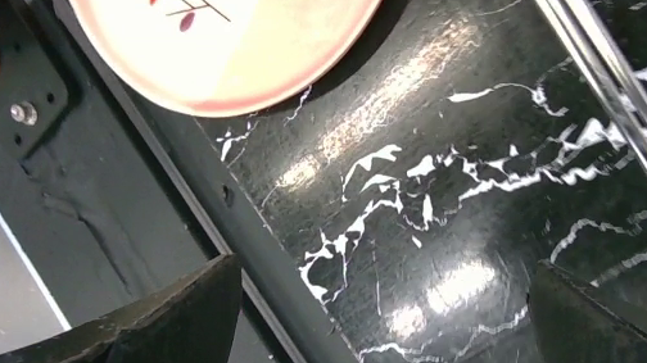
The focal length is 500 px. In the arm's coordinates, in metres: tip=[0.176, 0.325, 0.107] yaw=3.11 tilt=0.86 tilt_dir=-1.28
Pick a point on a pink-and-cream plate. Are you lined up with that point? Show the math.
Pink-and-cream plate: at (220, 0)
Going straight down, the gripper lands at: (451, 232)
Gap right in the picture ~ -0.119 m
Gap up in the picture ~ 0.116 m
Picture right, in the arm's axes = (cos(yaw), sin(yaw)) = (cos(3.11), sin(3.11)) = (-1.000, 0.032)
Picture up, in the arm's axes = (-sin(yaw), cos(yaw)) = (-0.032, -1.000)
Move = gap right * picture right + gap up * picture up = -0.119 * (-1.000, 0.032) + 0.116 * (-0.032, -1.000) = (0.115, -0.120) m
New position = tip + move = (0.176, 0.325) + (0.115, -0.120) = (0.291, 0.205) m
Length of the move = sqrt(0.115**2 + (-0.120)**2) = 0.166 m
Lined up (within 0.02 m)? 0.166 >= 0.02, so no
